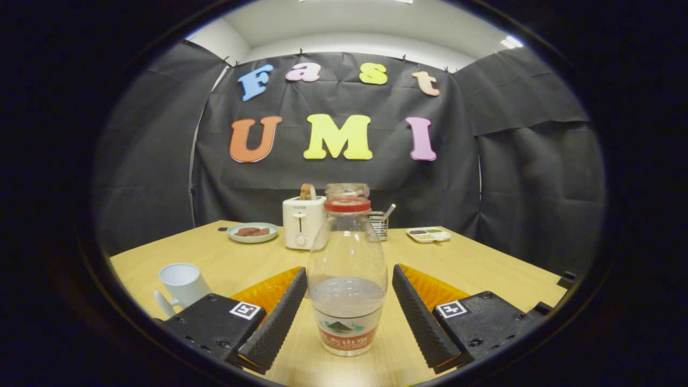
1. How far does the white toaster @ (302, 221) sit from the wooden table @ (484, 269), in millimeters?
502 millimeters
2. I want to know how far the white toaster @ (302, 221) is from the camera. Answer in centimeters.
46.9 centimeters
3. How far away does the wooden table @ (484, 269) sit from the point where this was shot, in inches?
11.9 inches
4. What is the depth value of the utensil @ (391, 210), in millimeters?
553 millimeters
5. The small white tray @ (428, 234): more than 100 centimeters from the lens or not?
No
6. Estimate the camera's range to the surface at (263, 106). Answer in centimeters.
79.7 centimeters
